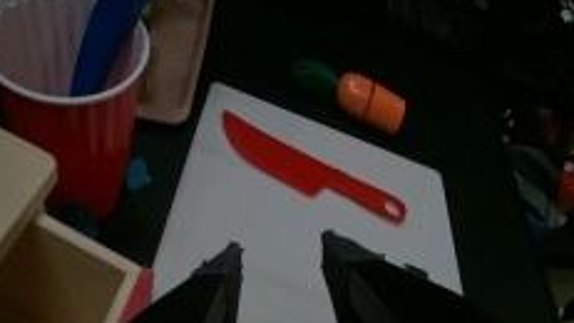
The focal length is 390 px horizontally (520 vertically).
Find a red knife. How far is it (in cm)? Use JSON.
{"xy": [296, 170], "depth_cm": 38.6}
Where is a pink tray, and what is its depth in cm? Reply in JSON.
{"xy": [177, 18], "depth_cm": 47.1}
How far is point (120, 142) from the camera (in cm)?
26.4
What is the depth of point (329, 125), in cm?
44.1
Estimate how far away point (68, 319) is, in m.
0.231
